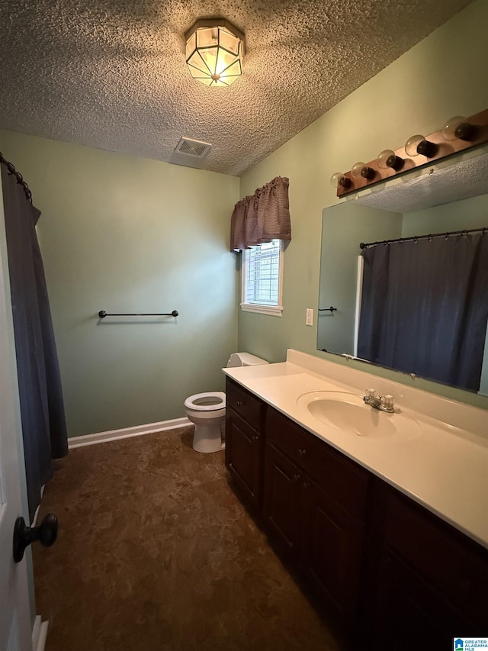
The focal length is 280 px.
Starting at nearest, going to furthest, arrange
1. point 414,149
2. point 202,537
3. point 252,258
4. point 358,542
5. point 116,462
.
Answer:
point 358,542 < point 414,149 < point 202,537 < point 116,462 < point 252,258

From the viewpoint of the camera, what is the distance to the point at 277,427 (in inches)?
55.6

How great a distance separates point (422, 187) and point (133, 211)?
86.1 inches

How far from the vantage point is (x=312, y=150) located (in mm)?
1882

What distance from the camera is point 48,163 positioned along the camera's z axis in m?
2.17

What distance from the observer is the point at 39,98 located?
1.69m

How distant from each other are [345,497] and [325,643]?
2.16 ft

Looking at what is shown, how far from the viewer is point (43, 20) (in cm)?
120

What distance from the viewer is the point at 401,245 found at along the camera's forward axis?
1.41 metres

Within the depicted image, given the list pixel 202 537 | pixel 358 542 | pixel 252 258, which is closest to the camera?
pixel 358 542

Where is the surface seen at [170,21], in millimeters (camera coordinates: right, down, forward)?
(-317, -1306, 1204)

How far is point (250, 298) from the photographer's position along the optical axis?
9.39ft

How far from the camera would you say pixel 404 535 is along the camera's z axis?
0.82 m

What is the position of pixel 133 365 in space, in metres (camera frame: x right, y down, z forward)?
(-1.03, 0.38, 2.62)

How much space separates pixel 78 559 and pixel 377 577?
4.82ft

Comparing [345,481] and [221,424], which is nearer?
[345,481]

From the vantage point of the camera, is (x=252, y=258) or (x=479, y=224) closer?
(x=479, y=224)

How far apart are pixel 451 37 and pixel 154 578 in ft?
8.98

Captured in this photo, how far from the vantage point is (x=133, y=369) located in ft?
8.61

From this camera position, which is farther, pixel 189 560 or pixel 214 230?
pixel 214 230

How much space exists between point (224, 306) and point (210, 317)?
0.63 ft

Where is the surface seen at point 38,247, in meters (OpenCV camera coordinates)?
(-1.44, -0.55, 1.96)

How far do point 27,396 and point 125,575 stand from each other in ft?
3.51
